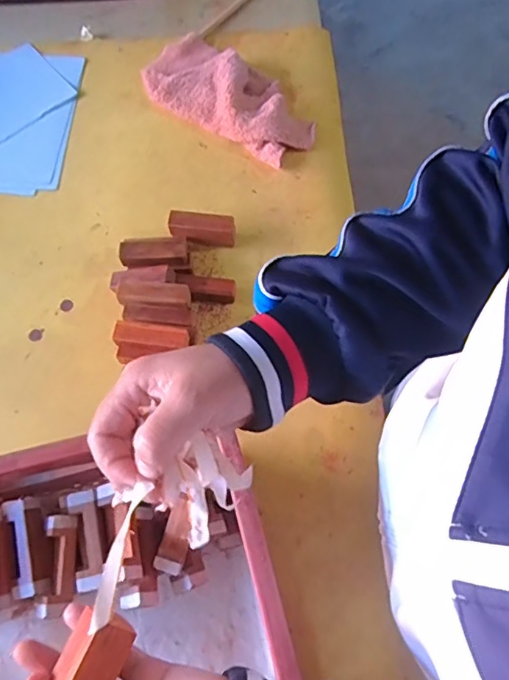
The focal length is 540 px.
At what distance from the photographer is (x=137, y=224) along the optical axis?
0.682 meters

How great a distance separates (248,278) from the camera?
65.4 centimetres

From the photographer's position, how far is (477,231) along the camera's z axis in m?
0.317

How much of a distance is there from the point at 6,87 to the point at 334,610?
0.806 m

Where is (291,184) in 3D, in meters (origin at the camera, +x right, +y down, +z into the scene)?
(0.049, -0.203, 0.709)

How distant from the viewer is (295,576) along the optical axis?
0.535 meters

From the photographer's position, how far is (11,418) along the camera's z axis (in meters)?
0.594

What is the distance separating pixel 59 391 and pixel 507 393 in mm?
504

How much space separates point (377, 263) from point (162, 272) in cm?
36.1

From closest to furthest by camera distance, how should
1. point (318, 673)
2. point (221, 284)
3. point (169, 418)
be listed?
point (169, 418) → point (318, 673) → point (221, 284)

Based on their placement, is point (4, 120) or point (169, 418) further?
point (4, 120)

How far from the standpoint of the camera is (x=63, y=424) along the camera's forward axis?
59.4 centimetres

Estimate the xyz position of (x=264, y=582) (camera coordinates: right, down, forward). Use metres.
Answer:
(0.007, 0.168, 0.375)

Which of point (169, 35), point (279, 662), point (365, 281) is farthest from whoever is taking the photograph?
point (169, 35)

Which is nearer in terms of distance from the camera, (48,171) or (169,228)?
(169,228)

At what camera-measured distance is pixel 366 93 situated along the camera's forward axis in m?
1.571

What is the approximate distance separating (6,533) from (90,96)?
59.1cm

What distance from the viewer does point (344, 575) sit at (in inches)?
21.17

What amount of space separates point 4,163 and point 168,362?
0.581 m

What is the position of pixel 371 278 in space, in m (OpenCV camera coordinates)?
(0.065, -0.034, 0.301)

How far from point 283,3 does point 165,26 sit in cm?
18.7

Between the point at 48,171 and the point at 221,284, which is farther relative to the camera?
the point at 48,171

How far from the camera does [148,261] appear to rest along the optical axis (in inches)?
24.64
